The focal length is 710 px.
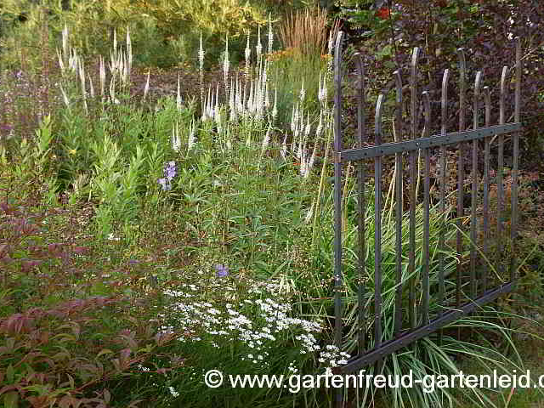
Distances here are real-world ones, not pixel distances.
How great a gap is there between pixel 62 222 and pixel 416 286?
197 centimetres

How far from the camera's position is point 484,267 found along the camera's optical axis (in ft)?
14.3

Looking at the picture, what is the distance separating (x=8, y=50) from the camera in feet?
38.6

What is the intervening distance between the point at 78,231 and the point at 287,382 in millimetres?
1198

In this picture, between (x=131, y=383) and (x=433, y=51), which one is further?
(x=433, y=51)

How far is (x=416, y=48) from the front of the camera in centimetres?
359

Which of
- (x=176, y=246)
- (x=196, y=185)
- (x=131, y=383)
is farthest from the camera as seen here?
(x=196, y=185)

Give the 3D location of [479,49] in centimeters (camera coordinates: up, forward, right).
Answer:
(110, 505, 148)

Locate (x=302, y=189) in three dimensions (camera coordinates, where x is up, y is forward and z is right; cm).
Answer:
(9, 440, 19)

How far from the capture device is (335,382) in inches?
131

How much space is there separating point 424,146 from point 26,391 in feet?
7.51

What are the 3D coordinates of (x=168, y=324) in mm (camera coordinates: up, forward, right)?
(-514, 3034, -441)

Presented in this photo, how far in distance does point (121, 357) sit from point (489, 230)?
294 cm

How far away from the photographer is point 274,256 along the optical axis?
384cm

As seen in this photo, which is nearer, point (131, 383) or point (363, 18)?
point (131, 383)

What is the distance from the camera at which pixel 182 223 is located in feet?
14.2

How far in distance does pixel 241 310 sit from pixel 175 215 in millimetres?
1100

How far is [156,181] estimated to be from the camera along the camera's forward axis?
4610 mm

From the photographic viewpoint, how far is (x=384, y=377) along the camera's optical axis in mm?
3626

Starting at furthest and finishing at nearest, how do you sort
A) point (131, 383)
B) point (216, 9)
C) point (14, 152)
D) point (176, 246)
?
point (216, 9), point (14, 152), point (176, 246), point (131, 383)

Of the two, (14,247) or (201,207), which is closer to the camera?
(14,247)

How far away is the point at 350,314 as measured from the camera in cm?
360

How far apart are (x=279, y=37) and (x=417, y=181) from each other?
27.7 feet
